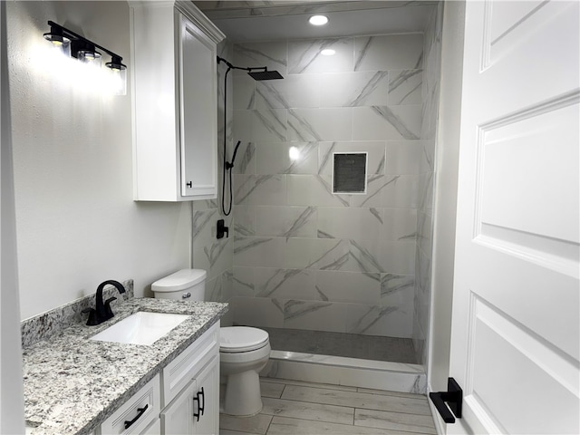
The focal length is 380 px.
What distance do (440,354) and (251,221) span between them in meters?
2.09

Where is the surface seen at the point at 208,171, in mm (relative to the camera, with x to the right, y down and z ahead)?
(-534, -301, 2471)

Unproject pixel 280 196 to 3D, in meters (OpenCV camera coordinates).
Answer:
(-0.09, -0.21, 3.62)

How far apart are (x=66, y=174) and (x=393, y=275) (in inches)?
109

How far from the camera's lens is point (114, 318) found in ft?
5.66

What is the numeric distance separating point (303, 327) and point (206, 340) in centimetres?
203

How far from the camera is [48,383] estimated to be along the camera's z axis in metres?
1.14

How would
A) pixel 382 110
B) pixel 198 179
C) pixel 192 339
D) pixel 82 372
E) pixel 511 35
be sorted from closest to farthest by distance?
pixel 511 35, pixel 82 372, pixel 192 339, pixel 198 179, pixel 382 110

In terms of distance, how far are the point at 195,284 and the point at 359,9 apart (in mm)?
2298

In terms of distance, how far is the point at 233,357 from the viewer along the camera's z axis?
2330 mm

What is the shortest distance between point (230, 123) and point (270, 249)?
4.16ft

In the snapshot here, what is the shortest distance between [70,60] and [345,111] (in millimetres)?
2369

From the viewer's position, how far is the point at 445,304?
2.17m

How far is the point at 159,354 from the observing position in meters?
1.37

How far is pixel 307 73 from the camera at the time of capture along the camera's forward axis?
3475 mm

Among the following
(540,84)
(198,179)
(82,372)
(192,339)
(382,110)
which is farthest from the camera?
(382,110)

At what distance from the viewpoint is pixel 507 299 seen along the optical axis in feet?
2.21

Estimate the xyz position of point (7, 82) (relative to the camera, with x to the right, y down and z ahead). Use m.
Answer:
(-0.27, -0.13, 0.35)

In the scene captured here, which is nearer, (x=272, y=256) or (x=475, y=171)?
(x=475, y=171)

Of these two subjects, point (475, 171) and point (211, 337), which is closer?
point (475, 171)

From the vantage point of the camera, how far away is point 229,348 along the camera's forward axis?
233cm

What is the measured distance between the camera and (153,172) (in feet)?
6.65
